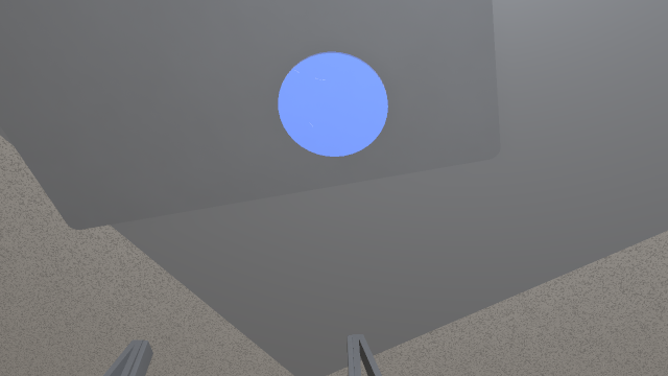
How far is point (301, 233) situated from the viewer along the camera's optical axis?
483mm

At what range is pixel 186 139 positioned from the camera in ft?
1.405

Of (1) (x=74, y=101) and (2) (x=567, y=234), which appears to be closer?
(1) (x=74, y=101)

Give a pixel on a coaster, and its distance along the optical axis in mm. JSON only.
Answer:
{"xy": [333, 103], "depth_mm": 396}

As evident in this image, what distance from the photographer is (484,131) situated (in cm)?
40.5

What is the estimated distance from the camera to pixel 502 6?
35.1cm

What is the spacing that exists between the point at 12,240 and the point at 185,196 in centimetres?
120.5

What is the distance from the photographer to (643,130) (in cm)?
39.7

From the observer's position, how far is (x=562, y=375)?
1522 mm

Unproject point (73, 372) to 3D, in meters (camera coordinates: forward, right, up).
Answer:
(1.689, -0.964, -0.682)

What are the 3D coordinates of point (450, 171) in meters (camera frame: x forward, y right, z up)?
(0.431, 0.110, 0.015)

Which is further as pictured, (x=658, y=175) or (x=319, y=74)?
(x=658, y=175)

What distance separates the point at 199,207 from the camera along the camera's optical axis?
0.470 metres

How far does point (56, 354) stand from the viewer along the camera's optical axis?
5.371 feet

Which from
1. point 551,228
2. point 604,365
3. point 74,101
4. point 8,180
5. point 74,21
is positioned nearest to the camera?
point 74,21

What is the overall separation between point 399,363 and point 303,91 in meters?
1.359

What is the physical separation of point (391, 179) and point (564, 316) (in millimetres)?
1200

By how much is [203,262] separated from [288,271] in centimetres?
9.7
